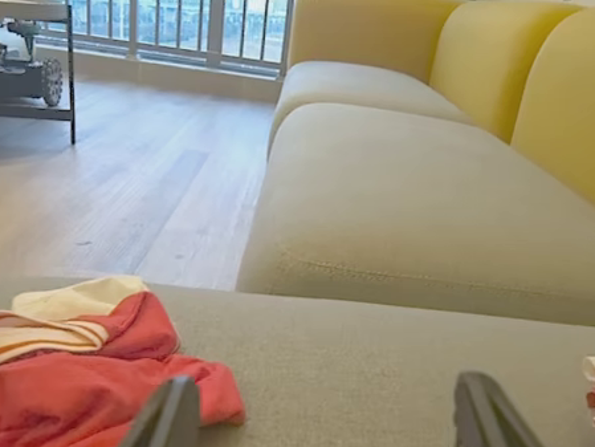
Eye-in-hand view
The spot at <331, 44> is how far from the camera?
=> The depth is 300.8 cm.
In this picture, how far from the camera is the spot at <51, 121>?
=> Maybe 273.5 cm.
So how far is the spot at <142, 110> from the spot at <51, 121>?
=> Around 57.8 cm, point to point.
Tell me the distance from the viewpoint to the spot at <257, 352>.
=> It's 42.3 cm away.
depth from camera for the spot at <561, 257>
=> I'd estimate 77.5 cm.
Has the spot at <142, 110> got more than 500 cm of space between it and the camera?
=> No.
